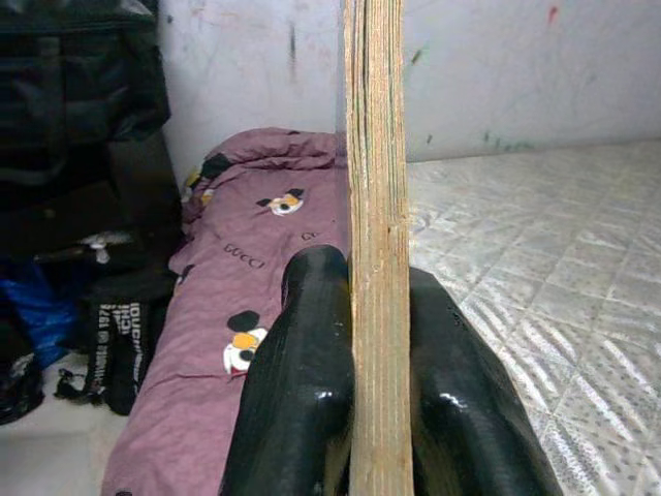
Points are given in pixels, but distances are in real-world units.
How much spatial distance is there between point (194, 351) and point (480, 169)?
3.137ft

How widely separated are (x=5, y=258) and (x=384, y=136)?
1169 millimetres

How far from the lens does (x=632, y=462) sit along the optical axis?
0.47 meters

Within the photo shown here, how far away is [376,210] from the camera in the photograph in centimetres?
7.0

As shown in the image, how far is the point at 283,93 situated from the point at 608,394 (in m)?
1.05

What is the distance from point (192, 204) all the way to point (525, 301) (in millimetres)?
932

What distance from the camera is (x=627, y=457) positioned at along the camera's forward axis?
1.568 feet

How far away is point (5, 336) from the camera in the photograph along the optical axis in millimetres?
1044

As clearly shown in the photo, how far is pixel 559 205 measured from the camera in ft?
3.32

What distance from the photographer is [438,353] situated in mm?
61

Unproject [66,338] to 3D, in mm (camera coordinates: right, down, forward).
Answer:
(-755, 257, 1179)

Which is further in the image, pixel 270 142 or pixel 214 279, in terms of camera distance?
pixel 270 142

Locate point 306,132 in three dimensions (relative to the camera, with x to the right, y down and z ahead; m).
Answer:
(-0.083, -0.336, 1.231)

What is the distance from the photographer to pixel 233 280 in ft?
2.63

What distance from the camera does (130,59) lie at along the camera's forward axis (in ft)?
2.72

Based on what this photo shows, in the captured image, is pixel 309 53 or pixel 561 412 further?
pixel 309 53

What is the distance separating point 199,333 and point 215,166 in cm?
64.7

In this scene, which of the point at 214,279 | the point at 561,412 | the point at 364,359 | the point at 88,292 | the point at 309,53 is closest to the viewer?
the point at 364,359

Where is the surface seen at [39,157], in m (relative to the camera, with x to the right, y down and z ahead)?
(-0.583, -0.177, 0.827)

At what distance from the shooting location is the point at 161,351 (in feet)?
2.21

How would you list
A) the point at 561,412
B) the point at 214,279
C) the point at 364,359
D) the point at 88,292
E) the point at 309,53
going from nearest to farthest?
the point at 364,359
the point at 561,412
the point at 214,279
the point at 88,292
the point at 309,53

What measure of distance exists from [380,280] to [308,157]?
116.9 cm

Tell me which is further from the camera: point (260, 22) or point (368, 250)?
point (260, 22)
